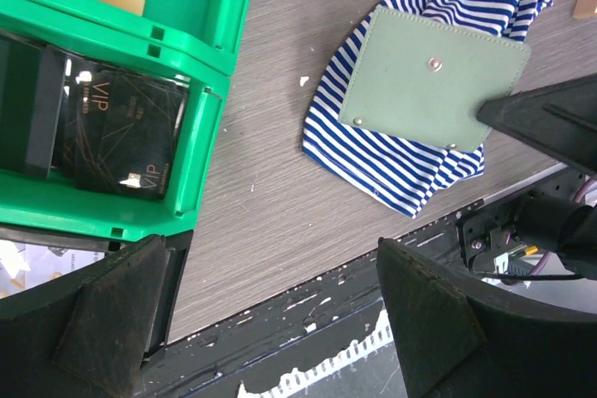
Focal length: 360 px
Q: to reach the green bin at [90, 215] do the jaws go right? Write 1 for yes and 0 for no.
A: 0
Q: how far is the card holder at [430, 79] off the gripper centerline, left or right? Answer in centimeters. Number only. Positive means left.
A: -10.6
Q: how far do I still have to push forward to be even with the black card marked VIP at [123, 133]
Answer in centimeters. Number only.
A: 12.6
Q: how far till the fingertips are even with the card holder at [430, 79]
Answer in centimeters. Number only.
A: 13.3
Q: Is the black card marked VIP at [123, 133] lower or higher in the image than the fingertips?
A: higher
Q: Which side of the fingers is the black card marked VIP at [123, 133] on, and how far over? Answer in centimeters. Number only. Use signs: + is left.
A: +11.0
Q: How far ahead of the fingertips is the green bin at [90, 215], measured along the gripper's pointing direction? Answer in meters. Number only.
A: 0.054
